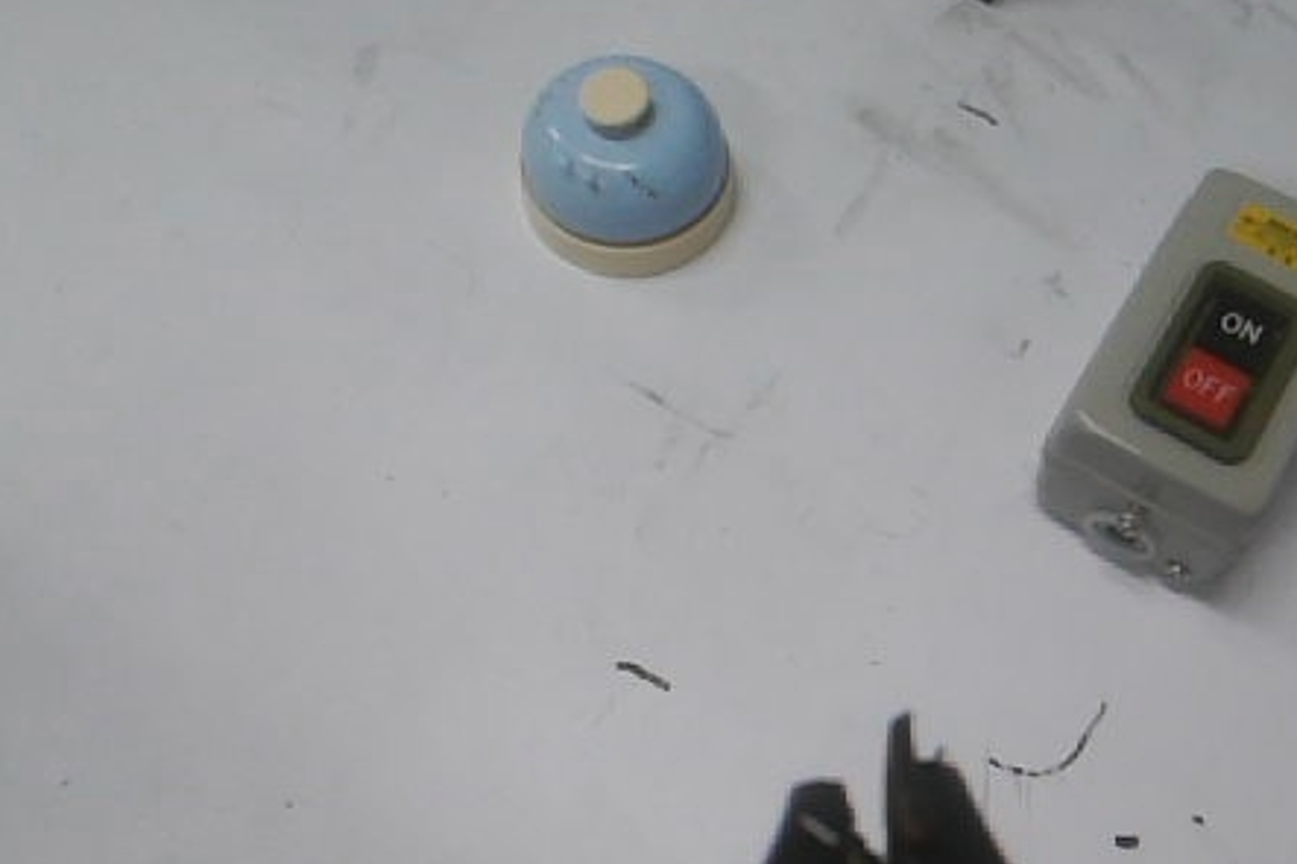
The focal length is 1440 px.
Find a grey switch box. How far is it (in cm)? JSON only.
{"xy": [1187, 417], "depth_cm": 35.6}
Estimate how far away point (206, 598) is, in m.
0.37
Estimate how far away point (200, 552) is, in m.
0.38
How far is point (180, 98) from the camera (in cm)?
43.7
